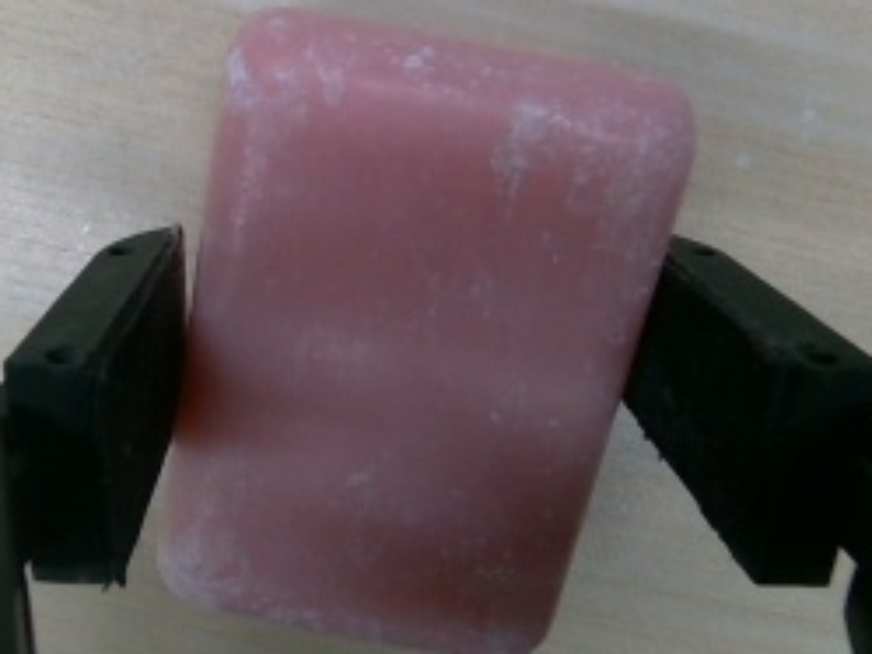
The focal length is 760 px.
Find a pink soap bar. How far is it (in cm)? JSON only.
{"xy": [453, 173], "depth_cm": 7.2}
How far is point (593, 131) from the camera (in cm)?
7.0
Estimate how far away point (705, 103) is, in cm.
10.6
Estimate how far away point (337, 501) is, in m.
0.08
